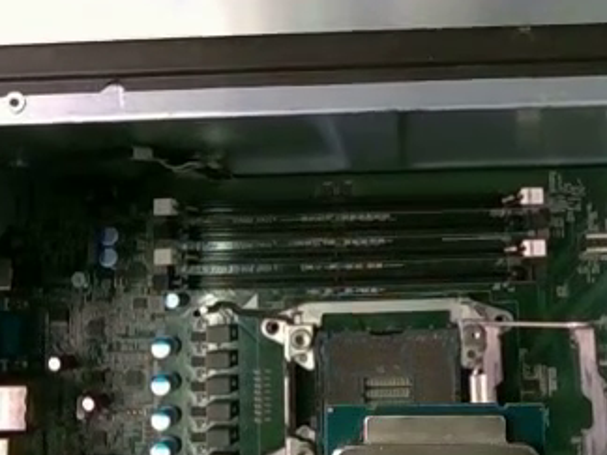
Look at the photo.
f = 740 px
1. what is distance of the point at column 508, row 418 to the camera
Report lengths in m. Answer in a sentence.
The camera is separated from the point at column 508, row 418 by 0.155 metres.
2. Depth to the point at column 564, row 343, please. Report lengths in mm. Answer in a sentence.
The z-distance from the camera to the point at column 564, row 343 is 296 millimetres.
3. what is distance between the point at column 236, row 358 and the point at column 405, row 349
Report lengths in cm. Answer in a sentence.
The 3D distance between the point at column 236, row 358 and the point at column 405, row 349 comes to 7.0 centimetres.
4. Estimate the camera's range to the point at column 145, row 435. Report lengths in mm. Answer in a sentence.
The z-distance from the camera to the point at column 145, row 435 is 318 millimetres.
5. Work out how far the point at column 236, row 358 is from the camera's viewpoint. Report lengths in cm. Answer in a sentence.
The point at column 236, row 358 lies at roughly 31.3 centimetres from the camera.
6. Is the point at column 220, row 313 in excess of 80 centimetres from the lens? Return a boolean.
false
